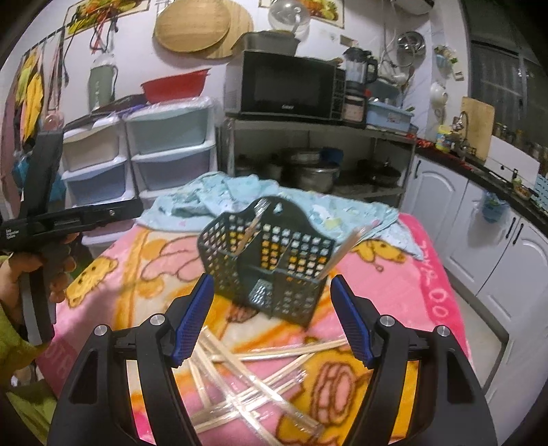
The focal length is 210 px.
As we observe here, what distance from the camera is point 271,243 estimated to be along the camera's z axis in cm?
32.0

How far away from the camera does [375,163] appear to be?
1.347 m

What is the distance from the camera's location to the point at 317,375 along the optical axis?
22.0cm

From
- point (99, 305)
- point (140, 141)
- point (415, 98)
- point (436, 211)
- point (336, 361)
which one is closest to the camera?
point (336, 361)

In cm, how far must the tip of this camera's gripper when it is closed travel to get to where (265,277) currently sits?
13.3

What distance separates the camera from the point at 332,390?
0.199 meters

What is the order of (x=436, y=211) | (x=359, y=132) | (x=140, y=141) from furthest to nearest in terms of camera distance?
(x=436, y=211) > (x=359, y=132) > (x=140, y=141)

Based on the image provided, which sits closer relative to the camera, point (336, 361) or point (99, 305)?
point (336, 361)

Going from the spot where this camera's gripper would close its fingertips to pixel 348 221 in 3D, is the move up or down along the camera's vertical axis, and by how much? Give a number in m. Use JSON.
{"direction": "up", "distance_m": 0.045}

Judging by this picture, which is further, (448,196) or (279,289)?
(448,196)

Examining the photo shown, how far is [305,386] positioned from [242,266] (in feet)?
0.595

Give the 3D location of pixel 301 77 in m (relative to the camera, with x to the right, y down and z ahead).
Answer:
(0.115, -0.577, 0.670)

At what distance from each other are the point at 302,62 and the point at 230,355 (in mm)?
911

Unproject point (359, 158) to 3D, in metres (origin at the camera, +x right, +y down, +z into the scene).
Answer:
(0.659, -0.502, 1.429)

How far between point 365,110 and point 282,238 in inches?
35.70

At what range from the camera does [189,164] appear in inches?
29.99

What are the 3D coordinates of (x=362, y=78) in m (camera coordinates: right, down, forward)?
(0.449, -0.727, 0.784)

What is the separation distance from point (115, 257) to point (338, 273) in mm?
486

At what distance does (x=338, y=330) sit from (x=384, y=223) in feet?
1.207

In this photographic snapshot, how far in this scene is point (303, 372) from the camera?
22.5cm

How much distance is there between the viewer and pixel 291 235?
11.82 inches

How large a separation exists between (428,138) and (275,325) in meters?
1.801

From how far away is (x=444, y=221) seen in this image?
1.001 m

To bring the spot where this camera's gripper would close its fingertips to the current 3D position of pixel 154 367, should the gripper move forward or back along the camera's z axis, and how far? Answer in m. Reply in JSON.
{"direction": "back", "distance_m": 0.080}

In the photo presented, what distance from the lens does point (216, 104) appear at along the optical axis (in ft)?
2.225

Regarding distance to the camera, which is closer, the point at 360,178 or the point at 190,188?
the point at 190,188

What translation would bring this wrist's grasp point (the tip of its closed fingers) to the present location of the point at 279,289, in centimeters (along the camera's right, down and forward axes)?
(0.9, 4.6, 13.1)
